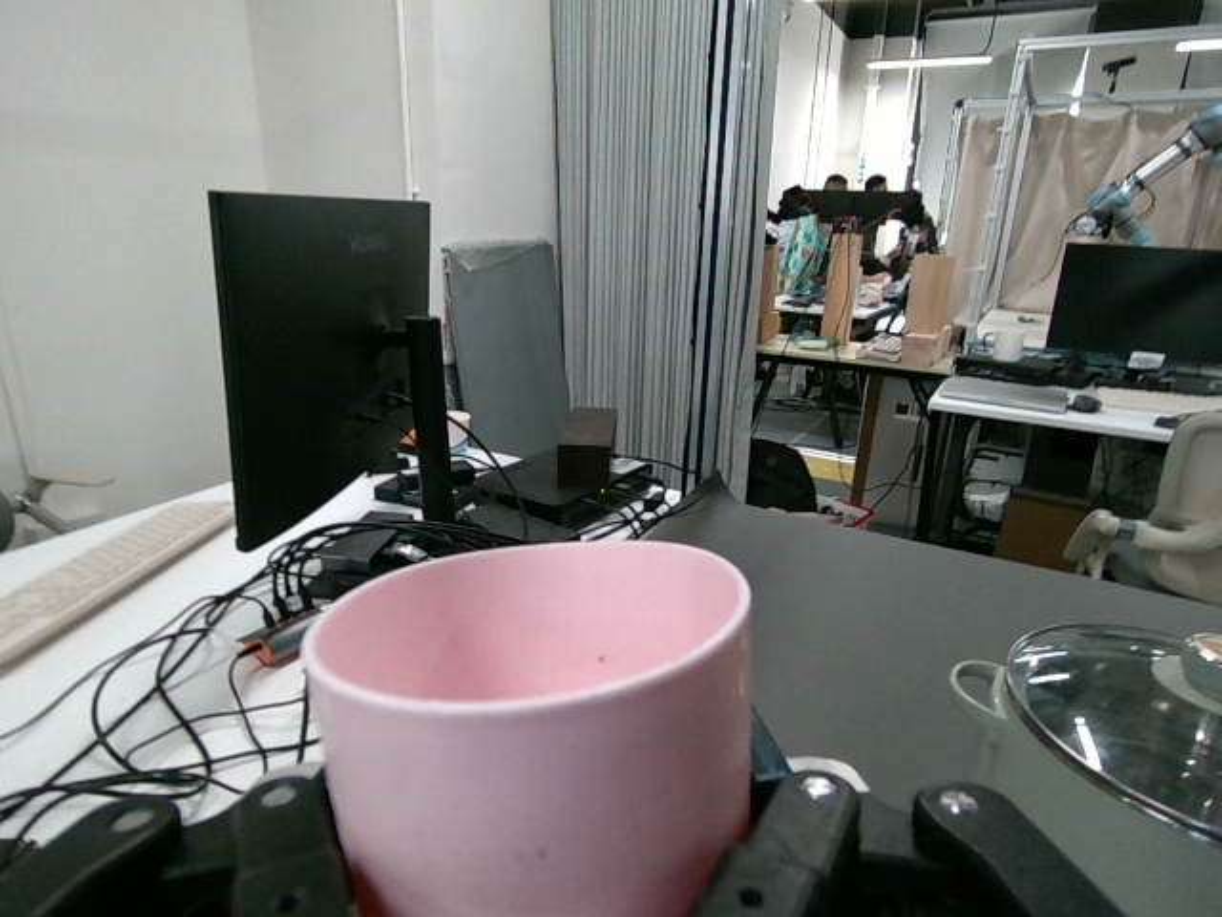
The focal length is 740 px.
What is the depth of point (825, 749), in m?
0.660
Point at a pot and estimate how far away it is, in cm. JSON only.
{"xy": [1100, 717], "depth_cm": 48.1}
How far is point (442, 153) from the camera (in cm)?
205.7
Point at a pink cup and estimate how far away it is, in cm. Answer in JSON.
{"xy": [531, 707], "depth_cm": 8.5}
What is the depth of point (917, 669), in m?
0.780
